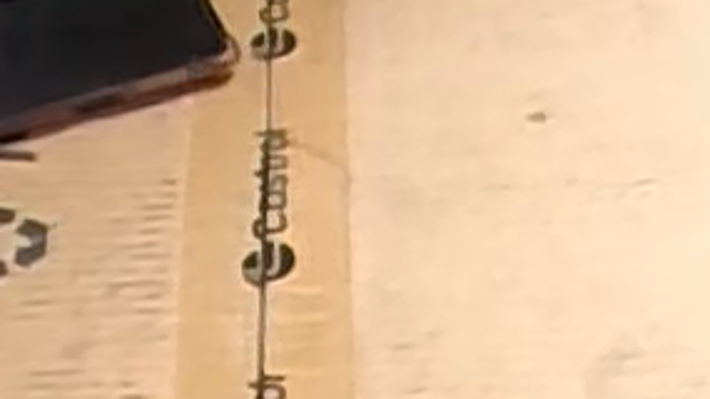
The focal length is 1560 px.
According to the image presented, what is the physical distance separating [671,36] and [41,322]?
284mm

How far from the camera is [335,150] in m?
0.608

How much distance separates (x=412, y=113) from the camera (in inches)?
24.72

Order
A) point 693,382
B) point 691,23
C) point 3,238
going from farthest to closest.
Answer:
1. point 691,23
2. point 3,238
3. point 693,382

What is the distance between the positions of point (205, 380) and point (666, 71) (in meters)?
0.236

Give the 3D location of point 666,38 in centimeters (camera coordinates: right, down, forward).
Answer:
(13.2, -6.8, 65.6)

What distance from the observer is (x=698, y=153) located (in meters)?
0.603

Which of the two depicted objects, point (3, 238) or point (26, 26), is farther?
point (26, 26)

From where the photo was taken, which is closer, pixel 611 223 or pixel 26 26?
pixel 611 223

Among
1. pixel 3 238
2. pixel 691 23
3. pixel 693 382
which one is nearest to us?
pixel 693 382

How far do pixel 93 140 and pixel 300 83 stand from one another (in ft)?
0.281

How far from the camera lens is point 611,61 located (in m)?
0.646

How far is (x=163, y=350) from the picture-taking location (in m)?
0.550

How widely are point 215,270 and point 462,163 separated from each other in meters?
0.106

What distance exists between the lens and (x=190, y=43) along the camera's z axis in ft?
2.154

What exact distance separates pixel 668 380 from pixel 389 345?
0.097 metres

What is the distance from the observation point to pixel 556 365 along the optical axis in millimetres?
532

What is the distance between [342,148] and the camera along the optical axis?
2.000ft

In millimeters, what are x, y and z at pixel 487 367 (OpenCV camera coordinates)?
(45, 57, 532)

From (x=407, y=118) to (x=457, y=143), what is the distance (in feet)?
0.079

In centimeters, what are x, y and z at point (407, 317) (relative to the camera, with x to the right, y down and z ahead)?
(1.9, 4.2, 55.3)

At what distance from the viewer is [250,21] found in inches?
25.99

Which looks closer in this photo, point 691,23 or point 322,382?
point 322,382
